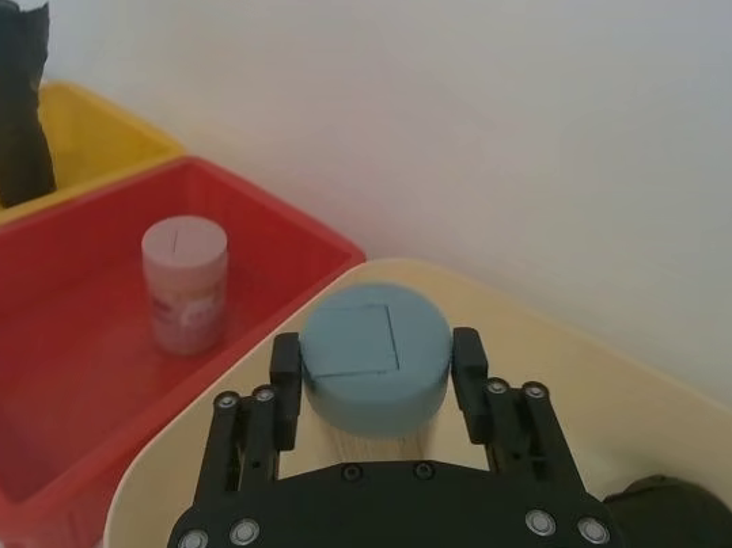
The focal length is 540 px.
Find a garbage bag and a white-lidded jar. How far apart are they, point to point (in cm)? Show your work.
Garbage bag: pixel (0, 40), depth ~ 36.0 cm
White-lidded jar: pixel (184, 247), depth ~ 31.8 cm
Difference in the image plane ~ 19.7 cm
Depth difference = 36.0 - 31.8 = 4.2 cm
Straight-line distance = sqrt(difference in the image plane**2 + depth difference**2) = sqrt(19.7**2 + 4.2**2) = 20.1 cm
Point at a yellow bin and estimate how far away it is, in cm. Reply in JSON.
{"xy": [99, 143], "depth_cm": 48.9}
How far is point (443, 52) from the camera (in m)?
0.365
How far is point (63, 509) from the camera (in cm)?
20.6
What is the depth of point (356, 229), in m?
0.473
